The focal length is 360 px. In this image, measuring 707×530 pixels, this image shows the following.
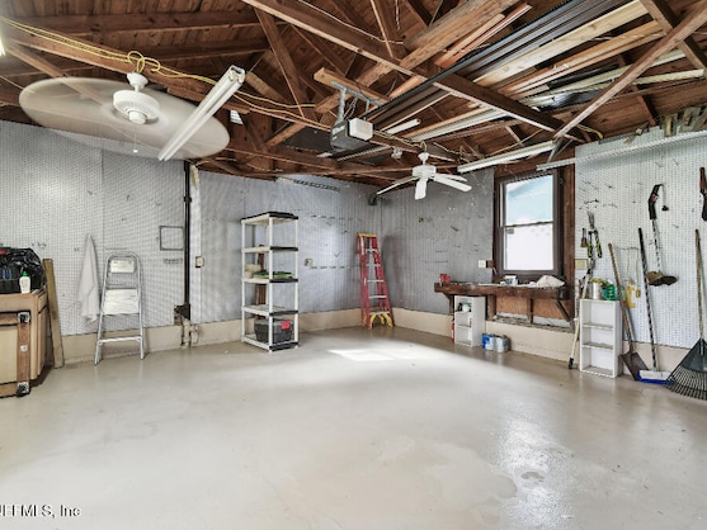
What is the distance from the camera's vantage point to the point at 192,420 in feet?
10.1

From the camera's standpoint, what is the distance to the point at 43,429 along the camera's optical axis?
9.40 ft

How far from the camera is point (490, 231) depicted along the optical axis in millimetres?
6144

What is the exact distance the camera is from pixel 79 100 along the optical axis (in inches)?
103

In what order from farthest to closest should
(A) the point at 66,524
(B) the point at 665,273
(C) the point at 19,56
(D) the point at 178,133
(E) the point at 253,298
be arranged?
(E) the point at 253,298 > (B) the point at 665,273 > (D) the point at 178,133 > (C) the point at 19,56 > (A) the point at 66,524

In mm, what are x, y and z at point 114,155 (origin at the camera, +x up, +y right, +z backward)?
(1570, -3419, -5064)

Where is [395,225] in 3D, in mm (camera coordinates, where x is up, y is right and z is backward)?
(885, 918, -7985)

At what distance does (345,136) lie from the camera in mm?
3181

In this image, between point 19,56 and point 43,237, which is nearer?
point 19,56

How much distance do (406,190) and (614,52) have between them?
4999 mm

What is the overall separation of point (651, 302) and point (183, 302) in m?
6.49

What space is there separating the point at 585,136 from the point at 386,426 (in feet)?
14.9

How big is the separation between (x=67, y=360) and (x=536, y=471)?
18.3ft

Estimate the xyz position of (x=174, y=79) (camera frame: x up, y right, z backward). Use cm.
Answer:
(161, -155, -308)

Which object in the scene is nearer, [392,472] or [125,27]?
[392,472]

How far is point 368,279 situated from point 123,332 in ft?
15.3

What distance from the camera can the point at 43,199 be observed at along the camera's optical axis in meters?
4.57

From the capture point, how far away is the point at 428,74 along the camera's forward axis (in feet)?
9.68

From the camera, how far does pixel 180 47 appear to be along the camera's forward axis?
3.48m

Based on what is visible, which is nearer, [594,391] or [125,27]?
[125,27]

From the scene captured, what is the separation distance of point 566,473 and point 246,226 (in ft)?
18.4

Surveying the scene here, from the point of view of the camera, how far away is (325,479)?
2.26 meters

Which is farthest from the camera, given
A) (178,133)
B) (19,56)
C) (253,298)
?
(253,298)
